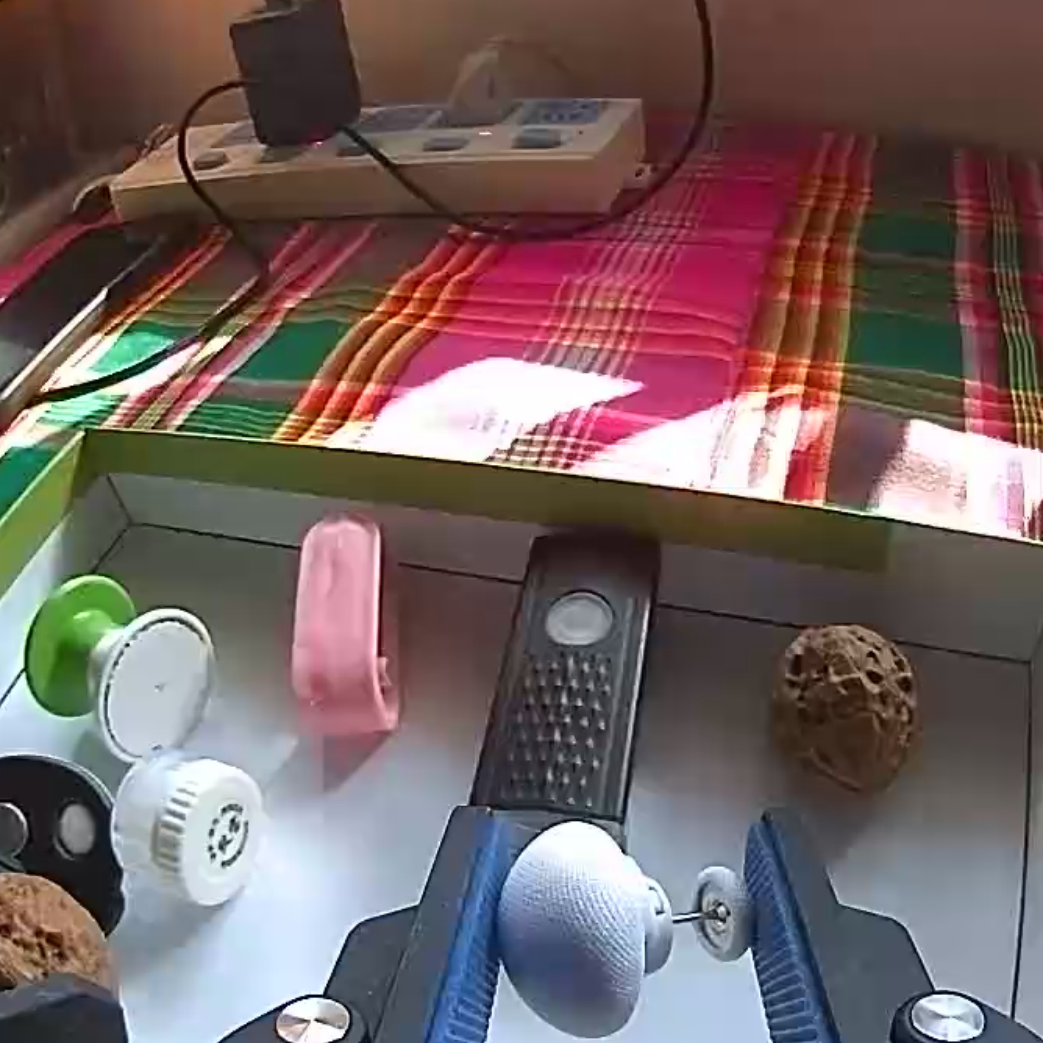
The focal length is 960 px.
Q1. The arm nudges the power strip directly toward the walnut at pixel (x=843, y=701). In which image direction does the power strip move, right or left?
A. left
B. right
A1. B

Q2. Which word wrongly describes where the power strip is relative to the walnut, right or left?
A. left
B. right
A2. B

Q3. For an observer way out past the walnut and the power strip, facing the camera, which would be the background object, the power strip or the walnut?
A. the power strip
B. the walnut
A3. B

